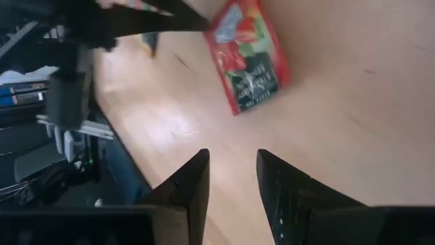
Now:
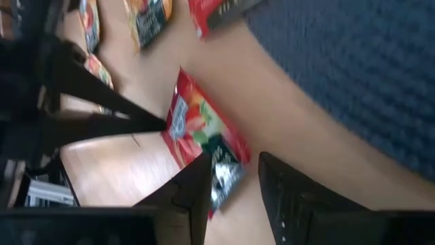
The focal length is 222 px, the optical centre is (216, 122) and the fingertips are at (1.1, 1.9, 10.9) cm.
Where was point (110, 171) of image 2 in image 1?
[157, 107]
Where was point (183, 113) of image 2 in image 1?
[235, 22]
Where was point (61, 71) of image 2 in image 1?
out of view
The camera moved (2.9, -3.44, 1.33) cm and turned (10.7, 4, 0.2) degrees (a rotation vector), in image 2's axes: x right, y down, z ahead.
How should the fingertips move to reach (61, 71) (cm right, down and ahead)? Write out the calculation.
Match in image 1: out of view, so can't triangulate
Estimated depth ≈ 12.0 cm
Right of the camera = (x − centre x) × depth ÷ focal length = (61 − 216) × 12.0 ÷ 222 = -8.4 cm
Down from the camera = (y − centre y) × depth ÷ focal length = (71 − 122) × 12.0 ÷ 222 = -2.8 cm
Offset = (right, down, depth) − fingertips = (-8.4, -2.8, 12.0) − (1.1, 1.9, 10.9) = (-9.5, -4.7, 1.1) cm
Between the fingers? no
